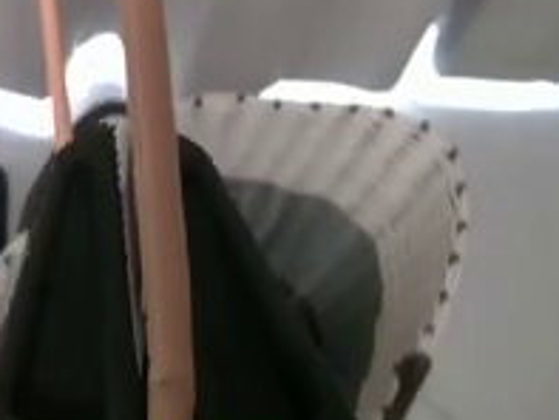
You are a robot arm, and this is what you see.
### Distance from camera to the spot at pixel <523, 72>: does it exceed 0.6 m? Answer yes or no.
yes

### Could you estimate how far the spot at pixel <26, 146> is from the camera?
1.19 m

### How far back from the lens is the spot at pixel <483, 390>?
1.30 m

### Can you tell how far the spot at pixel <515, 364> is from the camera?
1.33 m

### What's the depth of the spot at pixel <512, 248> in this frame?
1.38 m

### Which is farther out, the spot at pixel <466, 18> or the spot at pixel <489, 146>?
the spot at pixel <489, 146>

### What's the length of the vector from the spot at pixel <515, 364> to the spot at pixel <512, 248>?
0.16 m

